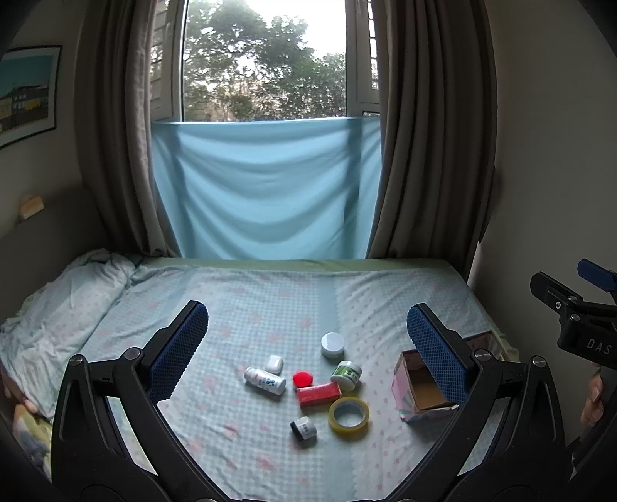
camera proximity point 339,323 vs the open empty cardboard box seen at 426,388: The open empty cardboard box seen at 426,388
